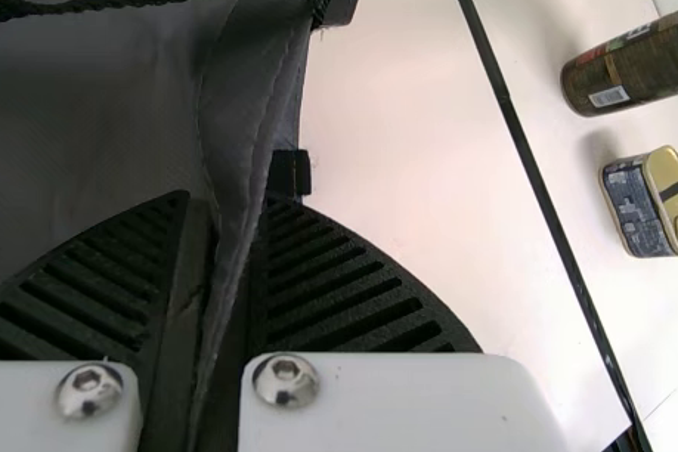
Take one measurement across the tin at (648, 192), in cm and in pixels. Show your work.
Actual size ≈ 9.5 cm
Edge pixels: (634, 156), (673, 254)
Apparent size = √((673 − 634)² + (254 − 156)²) = 105 px
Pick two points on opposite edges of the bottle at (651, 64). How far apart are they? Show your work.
Actual size ≈ 6.6 cm
Edge pixels: (640, 26), (662, 98)
Apparent size = √((662 − 640)² + (98 − 26)²) = 75 px
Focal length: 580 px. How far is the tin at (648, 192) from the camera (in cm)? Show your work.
Distance = focal length × actual size ÷ apparent size = 580 × 9.5 ÷ 105 = 52.5 cm
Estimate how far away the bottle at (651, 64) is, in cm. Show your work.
Distance = focal length × actual size ÷ apparent size = 580 × 6.6 ÷ 75 = 51.0 cm
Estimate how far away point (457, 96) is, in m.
0.501
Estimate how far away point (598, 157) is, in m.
0.571
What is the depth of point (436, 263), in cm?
45.1
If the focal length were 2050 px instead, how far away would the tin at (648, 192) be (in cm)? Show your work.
Distance = focal length × actual size ÷ apparent size = 2050 × 9.5 ÷ 105 = 185.5 cm
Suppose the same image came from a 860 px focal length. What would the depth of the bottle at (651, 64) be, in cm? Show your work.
Distance = focal length × actual size ÷ apparent size = 860 × 6.6 ÷ 75 = 75.7 cm
